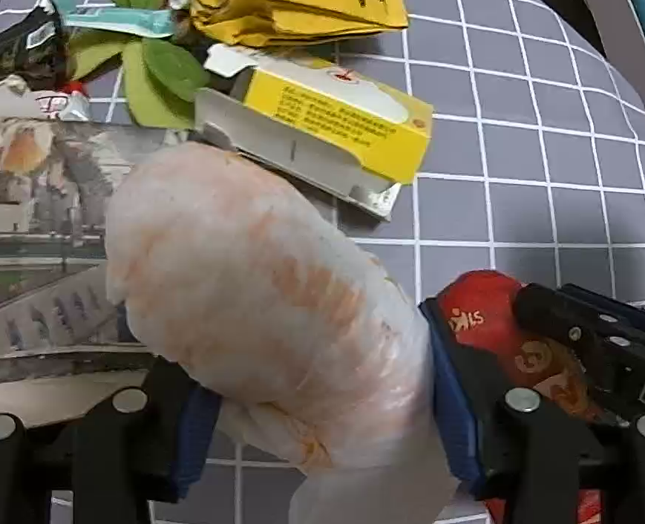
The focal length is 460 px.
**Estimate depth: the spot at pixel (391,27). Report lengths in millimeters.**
190 millimeters.

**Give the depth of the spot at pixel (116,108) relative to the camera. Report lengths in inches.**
8.0 inches.

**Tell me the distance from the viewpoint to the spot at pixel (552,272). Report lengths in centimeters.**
21.0 centimeters.

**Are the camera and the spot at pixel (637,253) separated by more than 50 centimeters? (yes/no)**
No.

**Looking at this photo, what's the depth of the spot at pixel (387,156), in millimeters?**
165 millimeters.

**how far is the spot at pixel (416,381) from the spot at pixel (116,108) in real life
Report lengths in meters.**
0.194 meters.

